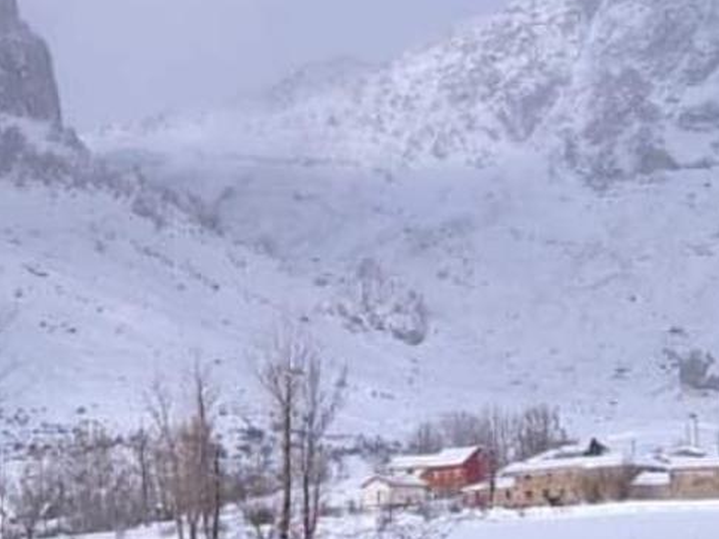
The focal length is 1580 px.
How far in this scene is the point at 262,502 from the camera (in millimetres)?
71386

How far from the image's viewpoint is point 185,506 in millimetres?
59853

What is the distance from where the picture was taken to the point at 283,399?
56559mm

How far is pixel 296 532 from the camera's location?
2218 inches

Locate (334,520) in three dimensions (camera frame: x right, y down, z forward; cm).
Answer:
(-110, 1089, 6922)

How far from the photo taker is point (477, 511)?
7727 cm

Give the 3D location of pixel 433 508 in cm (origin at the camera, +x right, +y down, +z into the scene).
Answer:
(356, 1143, 7625)

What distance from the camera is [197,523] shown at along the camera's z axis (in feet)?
204

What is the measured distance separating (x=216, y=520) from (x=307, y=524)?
8101 mm

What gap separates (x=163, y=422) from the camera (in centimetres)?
7037

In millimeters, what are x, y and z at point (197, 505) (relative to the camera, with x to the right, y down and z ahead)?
(-6200, 8999, 60764)

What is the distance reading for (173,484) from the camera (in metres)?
67.1

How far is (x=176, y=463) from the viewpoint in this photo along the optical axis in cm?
6435
